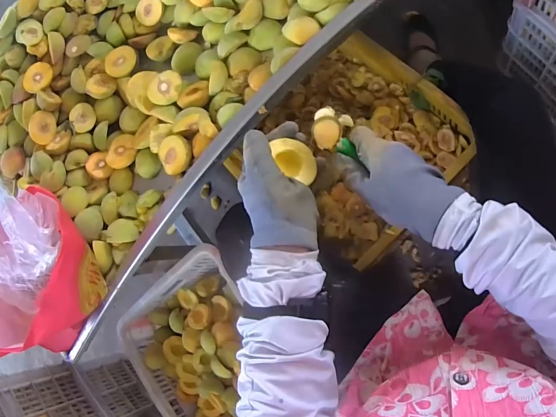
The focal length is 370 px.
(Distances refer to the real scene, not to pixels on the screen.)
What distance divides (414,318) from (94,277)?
1.509 ft

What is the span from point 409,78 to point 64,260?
58.6 cm

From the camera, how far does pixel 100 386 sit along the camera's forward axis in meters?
0.818

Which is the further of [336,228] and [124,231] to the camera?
[336,228]

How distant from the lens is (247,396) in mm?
311

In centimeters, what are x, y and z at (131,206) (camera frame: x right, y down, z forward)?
(-23.9, -0.8, 56.3)

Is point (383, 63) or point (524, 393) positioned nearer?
point (524, 393)

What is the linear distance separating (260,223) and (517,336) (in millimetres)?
323

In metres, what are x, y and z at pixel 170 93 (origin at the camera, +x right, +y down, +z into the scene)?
(-0.167, -0.175, 0.526)

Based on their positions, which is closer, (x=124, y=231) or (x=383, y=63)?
(x=124, y=231)

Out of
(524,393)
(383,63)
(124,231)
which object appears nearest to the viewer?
(524,393)

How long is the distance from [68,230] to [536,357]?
59.8 centimetres

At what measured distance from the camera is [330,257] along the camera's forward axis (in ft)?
2.184

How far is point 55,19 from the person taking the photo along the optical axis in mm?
531

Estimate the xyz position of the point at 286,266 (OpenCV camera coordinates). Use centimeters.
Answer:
(0.8, 5.1, 32.2)

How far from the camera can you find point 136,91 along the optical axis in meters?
0.549

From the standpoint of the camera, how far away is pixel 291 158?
0.390 metres

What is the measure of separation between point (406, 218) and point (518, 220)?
0.101 metres

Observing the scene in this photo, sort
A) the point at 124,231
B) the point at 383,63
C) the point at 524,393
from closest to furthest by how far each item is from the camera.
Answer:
the point at 524,393 → the point at 124,231 → the point at 383,63

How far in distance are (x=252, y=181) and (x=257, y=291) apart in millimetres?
105

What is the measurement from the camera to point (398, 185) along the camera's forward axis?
0.322 m

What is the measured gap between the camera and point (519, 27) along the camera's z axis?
0.546 meters

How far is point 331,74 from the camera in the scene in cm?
76.1
